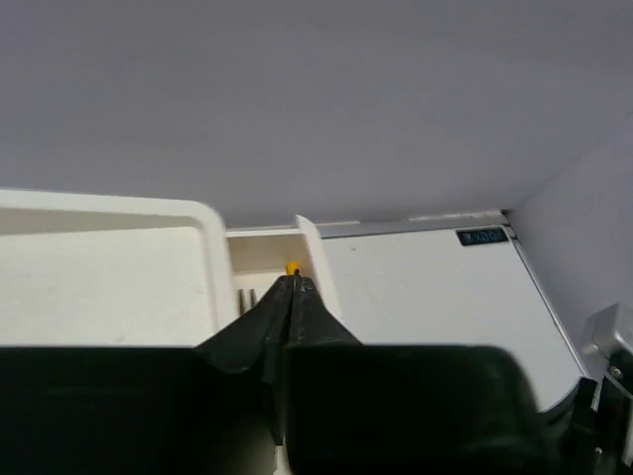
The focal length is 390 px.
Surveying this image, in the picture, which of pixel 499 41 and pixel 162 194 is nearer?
pixel 499 41

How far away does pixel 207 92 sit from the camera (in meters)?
0.368

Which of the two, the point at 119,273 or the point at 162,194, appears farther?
the point at 162,194

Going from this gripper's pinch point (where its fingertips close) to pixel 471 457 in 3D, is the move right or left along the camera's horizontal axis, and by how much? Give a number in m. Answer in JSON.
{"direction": "right", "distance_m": 0.018}

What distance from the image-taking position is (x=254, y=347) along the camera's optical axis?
79 millimetres

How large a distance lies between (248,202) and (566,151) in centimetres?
50.9

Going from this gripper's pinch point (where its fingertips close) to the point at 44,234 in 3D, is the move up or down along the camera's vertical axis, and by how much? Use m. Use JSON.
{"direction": "up", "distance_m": 0.022}

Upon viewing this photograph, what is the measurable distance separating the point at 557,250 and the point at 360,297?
39.3 cm

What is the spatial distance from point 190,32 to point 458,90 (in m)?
0.296

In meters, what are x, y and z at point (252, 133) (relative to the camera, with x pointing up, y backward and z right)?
(0.119, -0.428, -0.062)

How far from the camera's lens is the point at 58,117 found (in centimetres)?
35.4

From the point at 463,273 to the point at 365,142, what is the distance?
1.012 feet

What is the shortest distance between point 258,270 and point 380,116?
230 mm

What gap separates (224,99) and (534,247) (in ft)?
2.109

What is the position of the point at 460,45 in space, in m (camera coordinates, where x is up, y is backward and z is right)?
(0.196, -0.384, 0.151)

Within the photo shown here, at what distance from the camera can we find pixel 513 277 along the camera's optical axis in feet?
2.218

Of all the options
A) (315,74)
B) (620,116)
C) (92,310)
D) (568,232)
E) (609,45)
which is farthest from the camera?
(568,232)

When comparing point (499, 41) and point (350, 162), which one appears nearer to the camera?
point (499, 41)

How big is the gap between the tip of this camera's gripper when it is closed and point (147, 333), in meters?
0.145

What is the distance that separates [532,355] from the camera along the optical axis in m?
0.605

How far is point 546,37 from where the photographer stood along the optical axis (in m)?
0.399

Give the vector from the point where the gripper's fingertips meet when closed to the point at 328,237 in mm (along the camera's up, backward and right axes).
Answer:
(24, -474, 37)

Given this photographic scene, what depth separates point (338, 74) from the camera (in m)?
0.384

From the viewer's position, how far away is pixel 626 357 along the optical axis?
0.221 meters

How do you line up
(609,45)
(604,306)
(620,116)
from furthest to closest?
1. (604,306)
2. (620,116)
3. (609,45)

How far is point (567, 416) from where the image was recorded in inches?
9.80

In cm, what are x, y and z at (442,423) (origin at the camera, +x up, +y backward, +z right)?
(-1.4, -3.0, 1.1)
